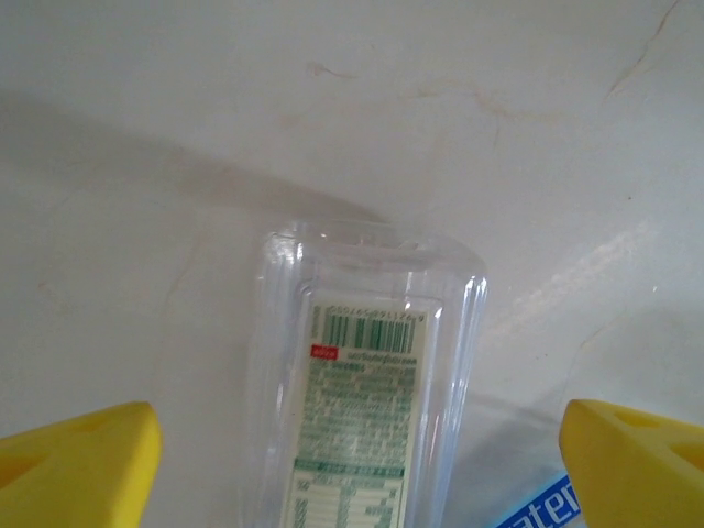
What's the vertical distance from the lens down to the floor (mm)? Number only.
149

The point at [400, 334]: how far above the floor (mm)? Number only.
58

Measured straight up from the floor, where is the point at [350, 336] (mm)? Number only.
58

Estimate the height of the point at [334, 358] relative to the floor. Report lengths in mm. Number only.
58

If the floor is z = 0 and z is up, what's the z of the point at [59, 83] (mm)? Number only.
0

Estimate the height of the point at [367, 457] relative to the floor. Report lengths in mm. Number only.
58

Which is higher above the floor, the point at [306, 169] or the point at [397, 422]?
point at [397, 422]

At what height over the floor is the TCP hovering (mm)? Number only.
64

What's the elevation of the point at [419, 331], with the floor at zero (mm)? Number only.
58

